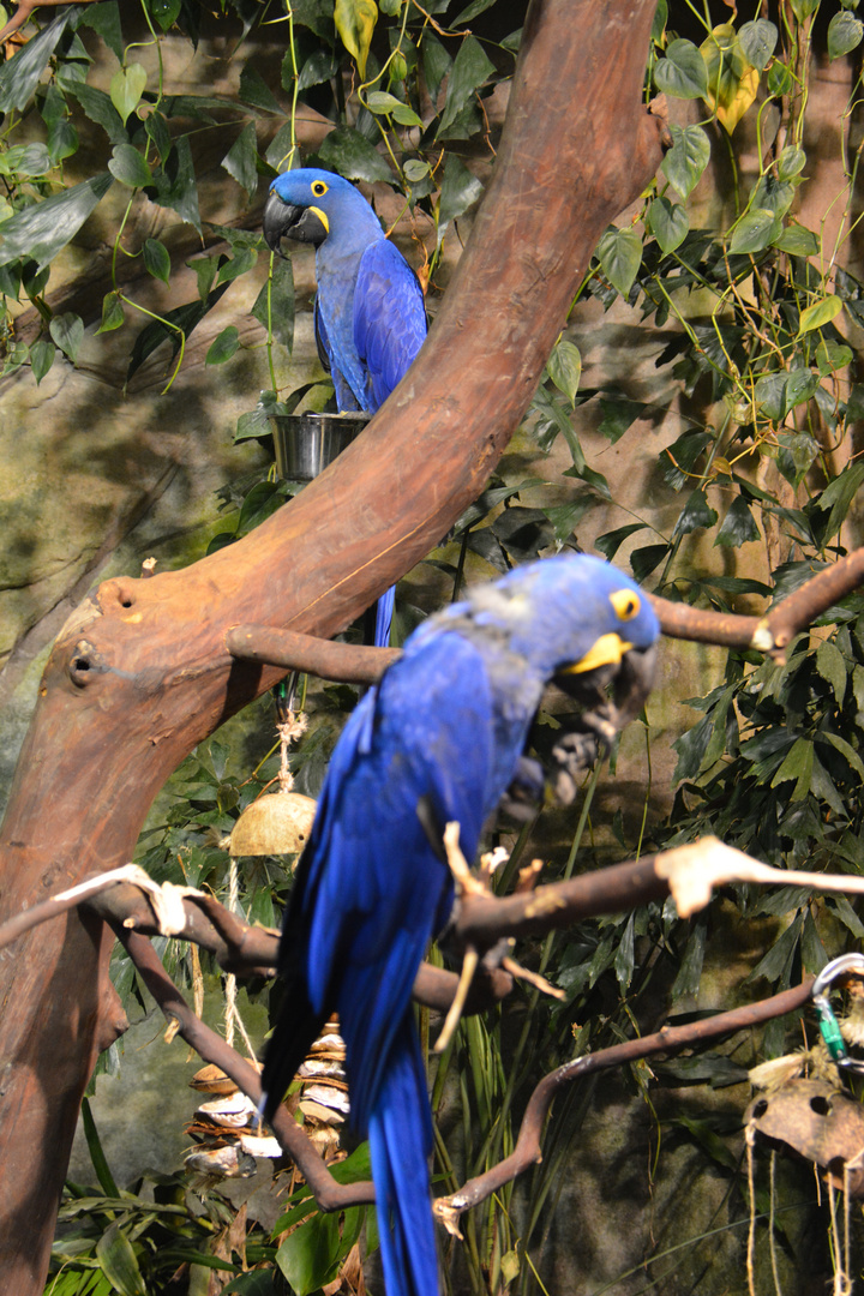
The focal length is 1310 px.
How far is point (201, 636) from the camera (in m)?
1.406
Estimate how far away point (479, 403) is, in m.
1.493
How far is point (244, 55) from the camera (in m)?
2.486
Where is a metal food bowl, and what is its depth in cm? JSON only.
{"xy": [312, 441], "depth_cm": 179.8}
